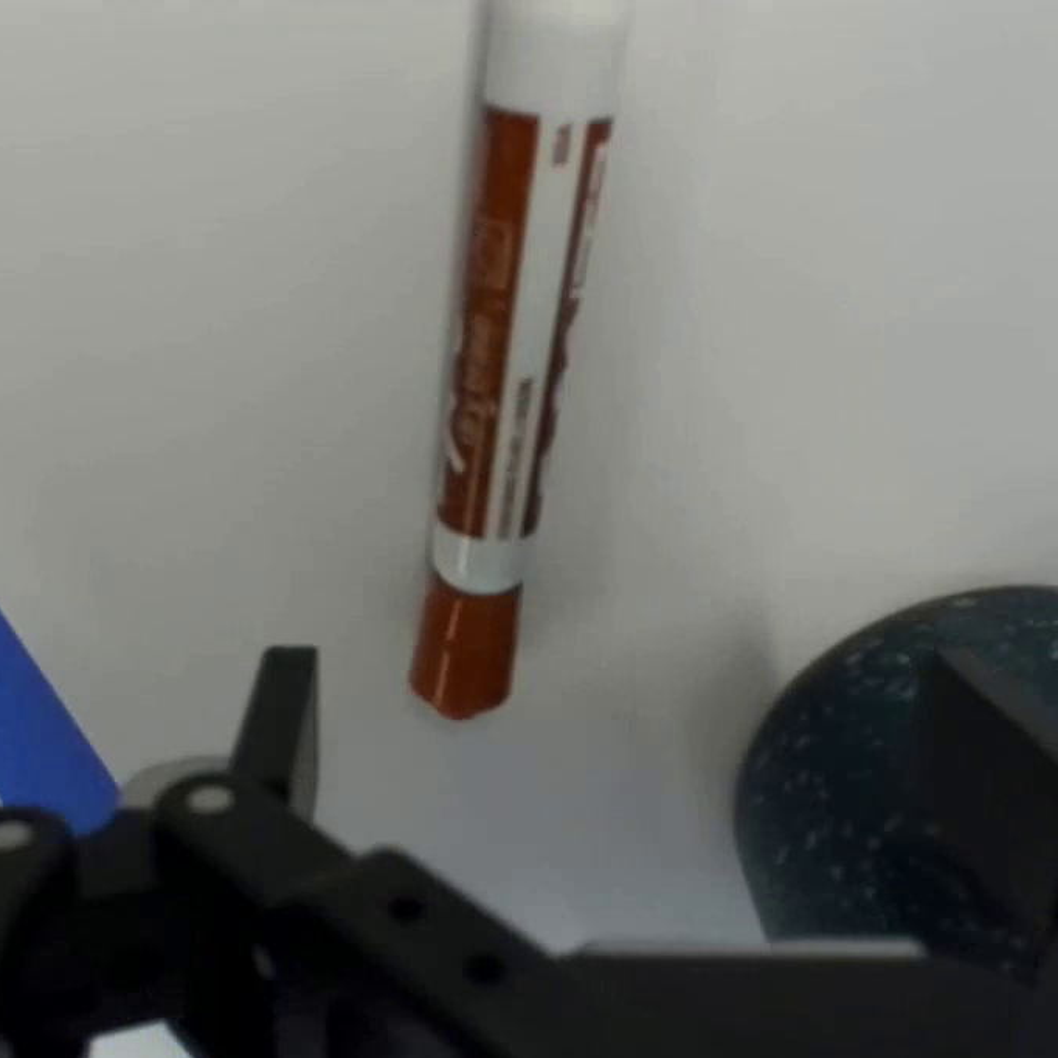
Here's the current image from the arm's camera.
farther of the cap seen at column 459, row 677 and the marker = cap
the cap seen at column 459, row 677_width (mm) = 17
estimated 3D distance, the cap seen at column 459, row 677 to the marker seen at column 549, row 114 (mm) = 95
